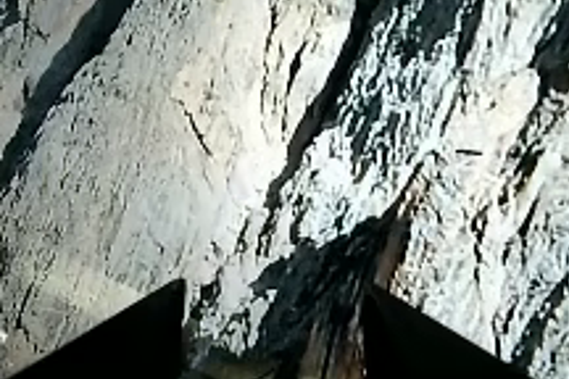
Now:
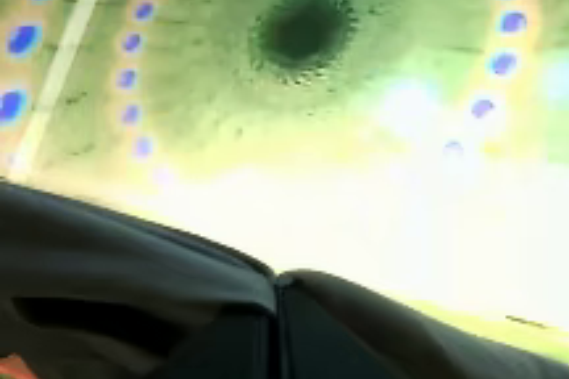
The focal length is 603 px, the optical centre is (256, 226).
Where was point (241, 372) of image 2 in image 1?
on the gripper
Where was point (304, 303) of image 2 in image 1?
on the gripper
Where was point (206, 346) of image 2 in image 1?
on the gripper
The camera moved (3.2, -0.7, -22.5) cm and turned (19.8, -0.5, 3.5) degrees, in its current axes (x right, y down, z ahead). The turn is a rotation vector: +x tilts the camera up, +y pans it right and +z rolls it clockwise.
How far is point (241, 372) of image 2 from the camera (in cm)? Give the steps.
Same point in image 1: it moves with the camera, so can't triangulate
Depth by eye ~ 11.0 cm
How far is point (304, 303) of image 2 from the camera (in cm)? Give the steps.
Same point in image 1: it moves with the camera, so can't triangulate
Depth by eye ~ 14.7 cm
